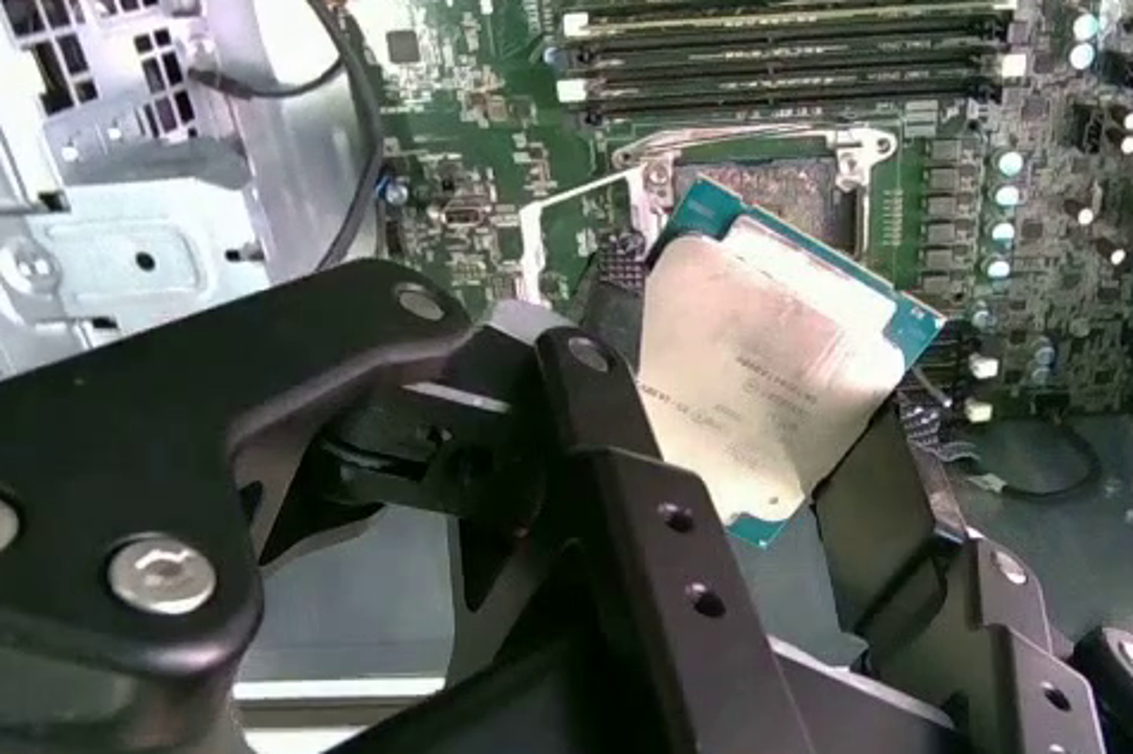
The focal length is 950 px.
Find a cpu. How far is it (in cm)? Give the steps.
Pixel: (765, 384)
Edges: (643, 295), (855, 436)
Size in pixels = √((855 − 643)² + (436 − 295)²) = 255 px
True size ≈ 4.1 cm
Distance from the camera = focal length × true size ÷ size in pixels = 950 × 4.1 ÷ 255 = 15.3 cm
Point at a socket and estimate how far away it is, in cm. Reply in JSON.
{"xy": [755, 160], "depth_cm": 34.5}
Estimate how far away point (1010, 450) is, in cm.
38.2
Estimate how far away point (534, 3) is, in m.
0.321
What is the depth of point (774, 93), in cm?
33.1
